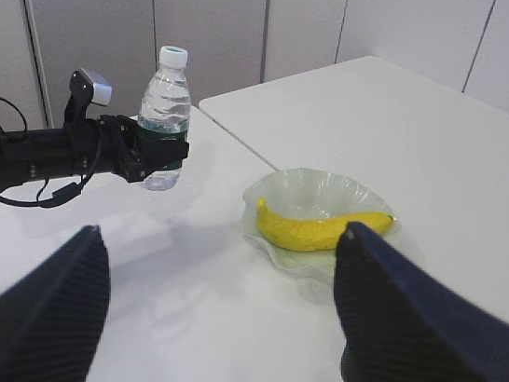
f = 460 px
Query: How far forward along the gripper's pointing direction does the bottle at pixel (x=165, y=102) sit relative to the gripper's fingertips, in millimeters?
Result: About 398 mm.
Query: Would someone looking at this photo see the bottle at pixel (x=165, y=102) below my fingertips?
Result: No.
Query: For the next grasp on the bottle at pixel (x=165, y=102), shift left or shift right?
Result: Left.
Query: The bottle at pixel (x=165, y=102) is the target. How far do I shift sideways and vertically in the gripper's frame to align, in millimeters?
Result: Left by 56 mm, then down by 104 mm.
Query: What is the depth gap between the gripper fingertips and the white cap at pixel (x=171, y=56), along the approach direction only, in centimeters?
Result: About 41.7 cm.
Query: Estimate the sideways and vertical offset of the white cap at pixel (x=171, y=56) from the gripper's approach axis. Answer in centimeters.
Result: Left by 4.8 cm, then down by 5.5 cm.
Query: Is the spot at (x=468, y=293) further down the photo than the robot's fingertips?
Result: Yes.
